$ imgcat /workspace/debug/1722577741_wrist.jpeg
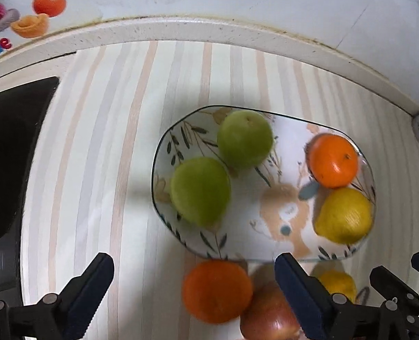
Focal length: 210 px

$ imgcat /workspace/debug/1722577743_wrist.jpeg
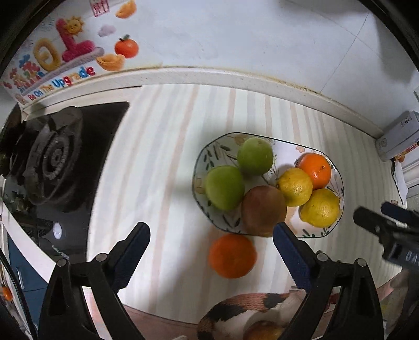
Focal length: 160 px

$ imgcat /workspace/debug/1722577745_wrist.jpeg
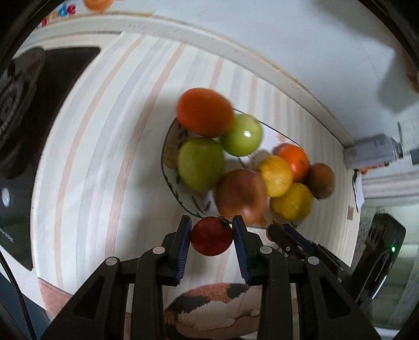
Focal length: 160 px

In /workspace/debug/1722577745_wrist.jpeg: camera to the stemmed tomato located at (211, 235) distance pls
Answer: 3.9 in
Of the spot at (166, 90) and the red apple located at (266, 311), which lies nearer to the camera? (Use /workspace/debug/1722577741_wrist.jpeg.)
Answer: The red apple located at (266, 311)
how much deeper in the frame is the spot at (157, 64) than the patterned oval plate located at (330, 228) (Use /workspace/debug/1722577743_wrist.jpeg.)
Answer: 2.8 in
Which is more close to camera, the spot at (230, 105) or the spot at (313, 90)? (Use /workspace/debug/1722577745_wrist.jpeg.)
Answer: The spot at (230, 105)
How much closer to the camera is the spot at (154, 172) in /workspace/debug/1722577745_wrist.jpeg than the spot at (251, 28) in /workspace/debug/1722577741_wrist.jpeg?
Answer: 2.3 in
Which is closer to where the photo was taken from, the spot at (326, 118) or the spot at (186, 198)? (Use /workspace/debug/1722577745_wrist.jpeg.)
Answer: The spot at (186, 198)
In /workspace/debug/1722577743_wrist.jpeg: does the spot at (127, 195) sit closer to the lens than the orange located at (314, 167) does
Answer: No
